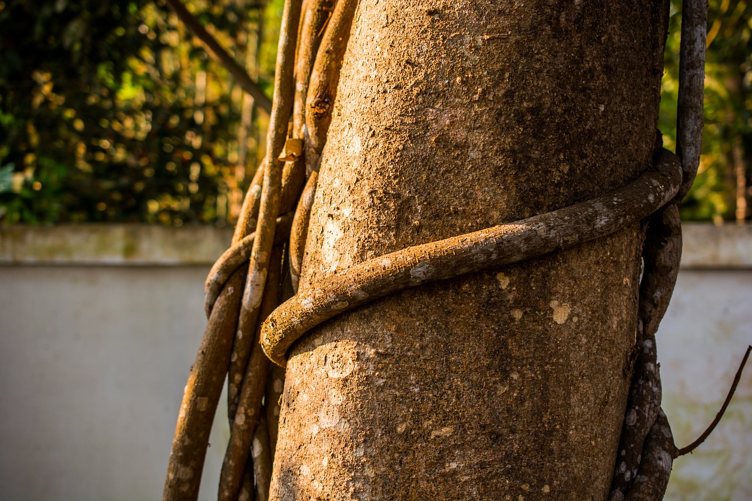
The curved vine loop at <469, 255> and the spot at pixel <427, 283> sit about 4 centimeters from each other.
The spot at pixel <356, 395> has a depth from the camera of 79 centimeters.
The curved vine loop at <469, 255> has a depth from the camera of 76 centimeters.
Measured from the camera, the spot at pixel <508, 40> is 80 centimeters away.
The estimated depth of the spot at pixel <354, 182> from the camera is 83 centimeters.
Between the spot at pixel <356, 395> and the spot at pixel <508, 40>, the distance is 32 centimeters.
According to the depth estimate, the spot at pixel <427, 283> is 77 centimeters from the camera.
